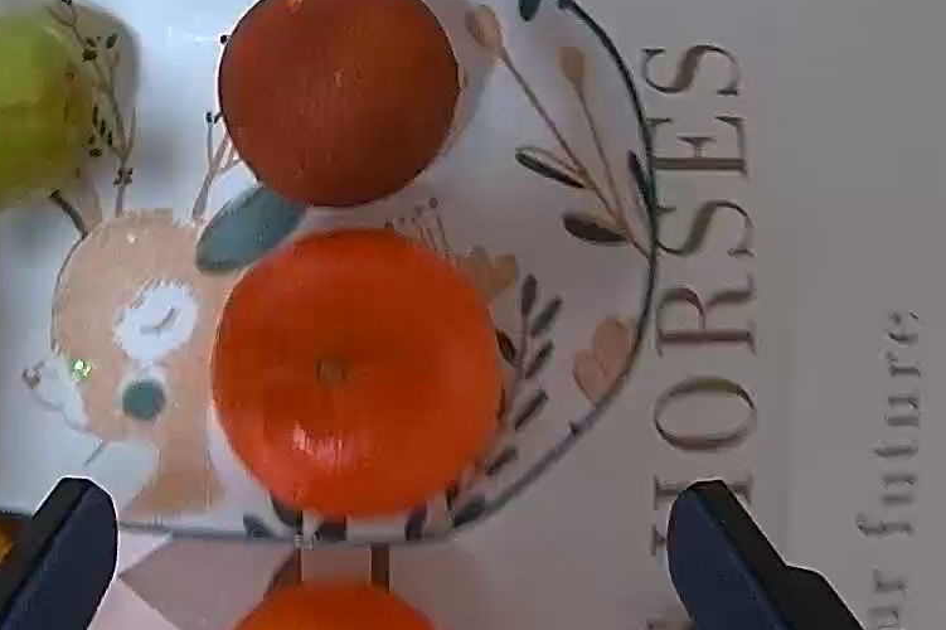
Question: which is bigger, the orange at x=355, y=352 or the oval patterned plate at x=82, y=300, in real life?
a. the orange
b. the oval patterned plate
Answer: b

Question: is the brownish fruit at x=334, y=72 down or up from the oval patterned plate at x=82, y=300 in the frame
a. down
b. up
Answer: b

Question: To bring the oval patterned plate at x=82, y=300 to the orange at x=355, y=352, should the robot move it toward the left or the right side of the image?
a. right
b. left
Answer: a

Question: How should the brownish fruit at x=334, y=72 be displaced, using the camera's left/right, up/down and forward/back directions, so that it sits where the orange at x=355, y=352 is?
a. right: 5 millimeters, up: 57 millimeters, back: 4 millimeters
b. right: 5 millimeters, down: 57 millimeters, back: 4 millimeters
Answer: b

